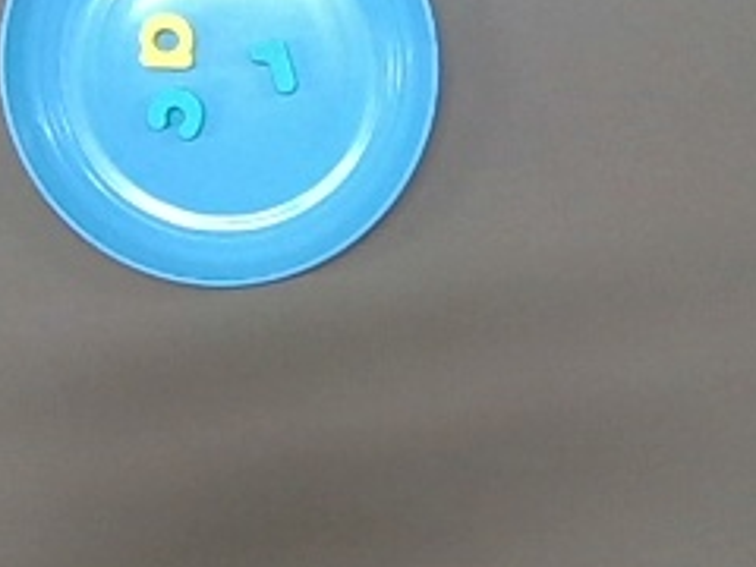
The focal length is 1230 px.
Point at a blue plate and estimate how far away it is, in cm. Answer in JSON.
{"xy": [218, 51], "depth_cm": 56.2}
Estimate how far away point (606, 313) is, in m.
0.597
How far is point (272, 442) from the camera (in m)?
0.604
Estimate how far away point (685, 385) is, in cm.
60.5
